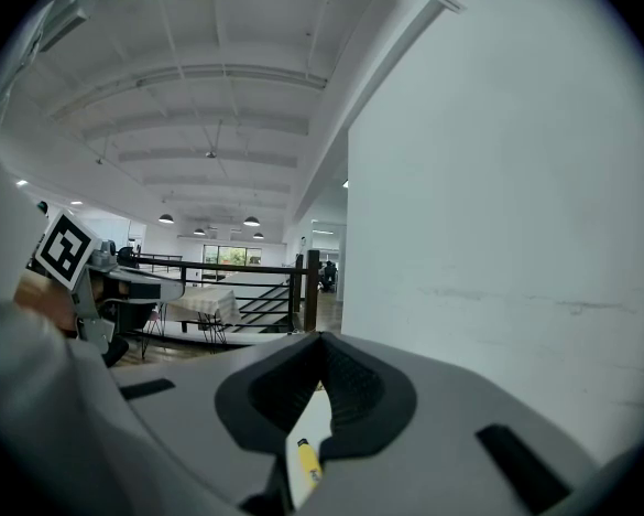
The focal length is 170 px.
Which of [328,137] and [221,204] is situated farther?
[221,204]

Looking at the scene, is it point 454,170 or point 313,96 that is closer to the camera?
point 454,170

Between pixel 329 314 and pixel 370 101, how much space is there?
12.322 feet

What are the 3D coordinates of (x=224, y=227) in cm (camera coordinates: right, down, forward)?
(-355.4, -107.3, 544.5)

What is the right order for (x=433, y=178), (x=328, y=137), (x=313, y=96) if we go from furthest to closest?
(x=313, y=96) → (x=328, y=137) → (x=433, y=178)

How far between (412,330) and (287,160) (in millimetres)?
4650

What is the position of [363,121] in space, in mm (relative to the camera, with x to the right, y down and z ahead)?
(269, -863, 854)

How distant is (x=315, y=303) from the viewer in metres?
2.29

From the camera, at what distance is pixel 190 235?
5.45 m

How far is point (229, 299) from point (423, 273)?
1810mm

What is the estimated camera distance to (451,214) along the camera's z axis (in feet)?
1.26

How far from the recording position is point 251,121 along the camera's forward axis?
8.064 ft

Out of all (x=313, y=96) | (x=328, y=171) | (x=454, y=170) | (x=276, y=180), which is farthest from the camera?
(x=276, y=180)

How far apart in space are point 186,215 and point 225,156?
330.4 cm

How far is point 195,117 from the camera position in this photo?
2077 mm

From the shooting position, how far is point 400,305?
1.863ft

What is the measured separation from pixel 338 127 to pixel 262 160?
136.70 inches

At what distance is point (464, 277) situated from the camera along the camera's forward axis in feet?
1.15

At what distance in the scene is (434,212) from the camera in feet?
1.46

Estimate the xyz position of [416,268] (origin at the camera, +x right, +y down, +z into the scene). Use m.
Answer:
(0.314, 0.037, 0.510)

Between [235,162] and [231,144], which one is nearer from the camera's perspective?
[231,144]

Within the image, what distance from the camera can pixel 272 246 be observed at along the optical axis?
5.93 metres

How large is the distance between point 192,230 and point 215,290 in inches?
216.58
